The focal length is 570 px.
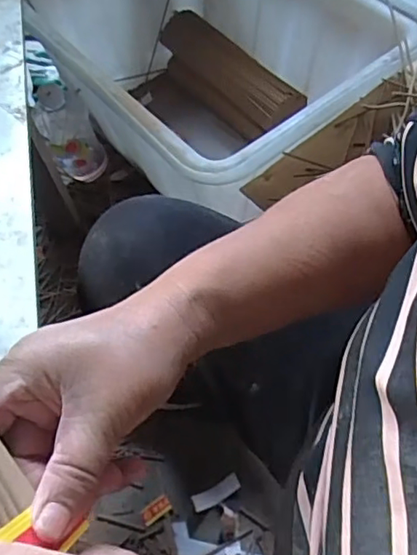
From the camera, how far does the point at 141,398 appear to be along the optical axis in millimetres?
254

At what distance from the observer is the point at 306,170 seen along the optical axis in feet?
2.391

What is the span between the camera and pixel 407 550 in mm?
198

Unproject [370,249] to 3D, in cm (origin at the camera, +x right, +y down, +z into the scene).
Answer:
(9.2, -1.6, 32.1)

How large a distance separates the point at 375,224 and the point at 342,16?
0.631 meters

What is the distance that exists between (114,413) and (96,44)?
0.936 metres

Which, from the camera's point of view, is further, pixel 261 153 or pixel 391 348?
pixel 261 153

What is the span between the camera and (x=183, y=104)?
1083 millimetres

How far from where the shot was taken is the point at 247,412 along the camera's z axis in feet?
1.525

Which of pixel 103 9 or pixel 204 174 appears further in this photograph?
pixel 103 9

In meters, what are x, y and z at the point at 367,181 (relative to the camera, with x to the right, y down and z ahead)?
(0.093, -0.057, 0.329)

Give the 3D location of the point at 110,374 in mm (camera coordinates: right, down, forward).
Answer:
(-42, 41, 250)

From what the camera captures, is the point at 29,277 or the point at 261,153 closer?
the point at 29,277

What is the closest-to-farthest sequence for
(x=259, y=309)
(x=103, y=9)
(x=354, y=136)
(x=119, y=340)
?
(x=119, y=340)
(x=259, y=309)
(x=354, y=136)
(x=103, y=9)

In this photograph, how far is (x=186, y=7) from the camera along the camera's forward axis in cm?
104.6

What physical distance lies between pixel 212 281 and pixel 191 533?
56.7 cm

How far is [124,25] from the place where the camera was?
3.376 feet

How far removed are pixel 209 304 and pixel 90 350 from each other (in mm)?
66

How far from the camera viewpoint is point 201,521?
2.504 feet

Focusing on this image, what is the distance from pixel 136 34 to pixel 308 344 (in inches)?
32.70

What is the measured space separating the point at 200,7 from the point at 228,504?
854 millimetres

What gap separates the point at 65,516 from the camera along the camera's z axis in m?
0.235

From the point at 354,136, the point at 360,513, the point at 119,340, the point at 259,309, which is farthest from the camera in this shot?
the point at 354,136
